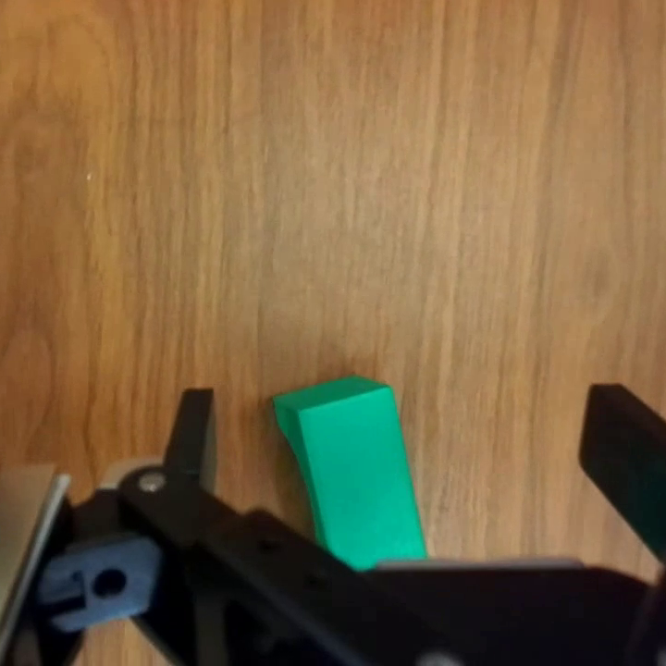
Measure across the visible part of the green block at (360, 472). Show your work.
Real size ≈ 3.3 cm
Endpoints: (305, 484), (408, 462)
Size in pixels = √((408 − 305)² + (484 − 462)²) = 105 px
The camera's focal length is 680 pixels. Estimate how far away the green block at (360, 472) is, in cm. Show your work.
Distance = focal length × real size ÷ size in pixels = 680 × 3.3 ÷ 105 = 21.4 cm
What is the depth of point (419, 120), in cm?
23.5
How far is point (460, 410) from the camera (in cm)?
24.2
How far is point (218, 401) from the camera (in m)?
0.220
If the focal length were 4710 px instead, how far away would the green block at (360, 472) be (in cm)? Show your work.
Distance = focal length × real size ÷ size in pixels = 4710 × 3.3 ÷ 105 = 148.0 cm
